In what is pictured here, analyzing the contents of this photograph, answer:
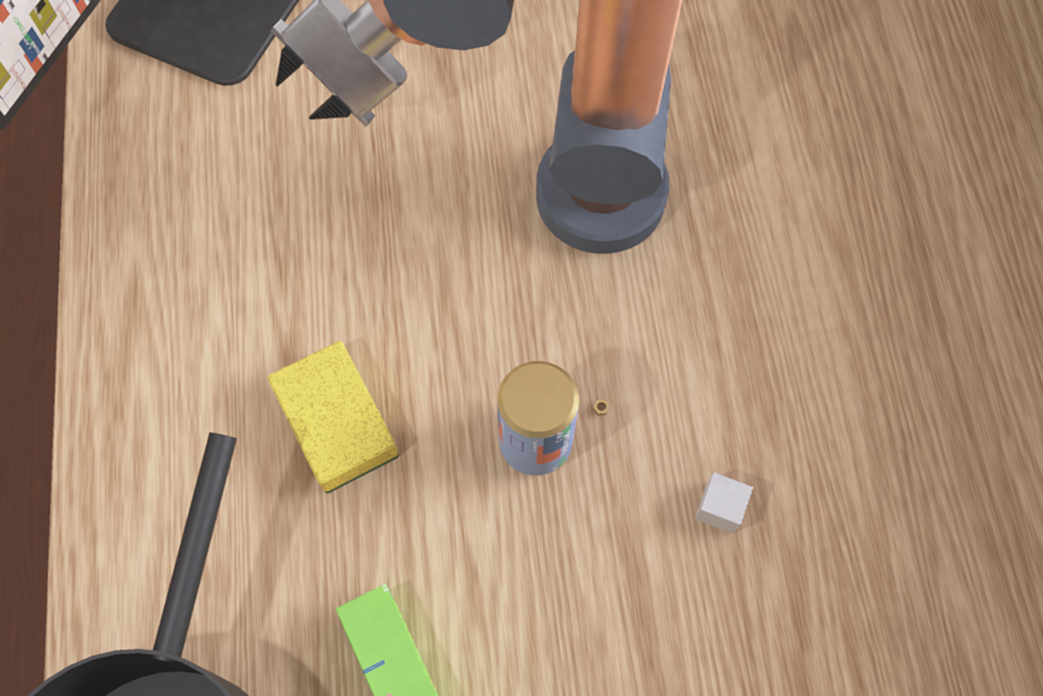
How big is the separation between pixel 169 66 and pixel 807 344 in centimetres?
70.7

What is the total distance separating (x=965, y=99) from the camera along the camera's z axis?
1.139 m

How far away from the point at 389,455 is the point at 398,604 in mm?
128

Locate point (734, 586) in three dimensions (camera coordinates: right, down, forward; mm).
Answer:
(184, 206, 953)

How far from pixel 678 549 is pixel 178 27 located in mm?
739

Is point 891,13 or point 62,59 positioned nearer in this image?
point 891,13

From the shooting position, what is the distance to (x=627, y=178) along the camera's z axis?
37.48 inches

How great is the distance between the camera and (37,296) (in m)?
1.767

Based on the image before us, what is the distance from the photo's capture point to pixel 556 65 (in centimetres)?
115.2

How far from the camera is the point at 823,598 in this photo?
3.115 ft

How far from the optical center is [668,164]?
1.109 meters

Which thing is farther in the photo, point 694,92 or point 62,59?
point 62,59

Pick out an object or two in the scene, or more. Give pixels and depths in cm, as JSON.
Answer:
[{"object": "sponge", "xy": [333, 416], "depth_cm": 96.9}]

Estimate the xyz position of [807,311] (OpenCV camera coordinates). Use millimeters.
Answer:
(272, -35, 1049)

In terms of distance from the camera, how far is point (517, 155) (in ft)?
3.647

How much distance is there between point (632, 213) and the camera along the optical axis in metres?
1.048

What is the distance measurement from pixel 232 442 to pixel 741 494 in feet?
1.398

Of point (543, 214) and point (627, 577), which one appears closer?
point (627, 577)
